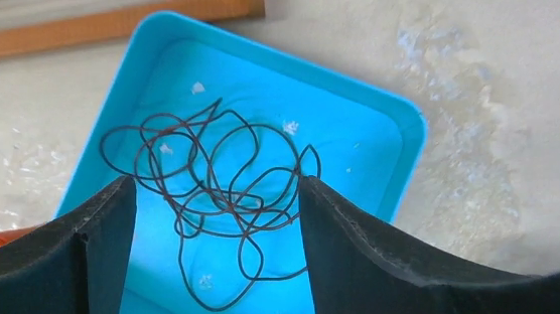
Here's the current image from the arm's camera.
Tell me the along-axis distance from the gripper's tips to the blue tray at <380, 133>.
about 107 mm
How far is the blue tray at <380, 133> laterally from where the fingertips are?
right by 110 mm
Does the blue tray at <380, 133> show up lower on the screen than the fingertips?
no
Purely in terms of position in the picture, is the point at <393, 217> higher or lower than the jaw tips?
lower
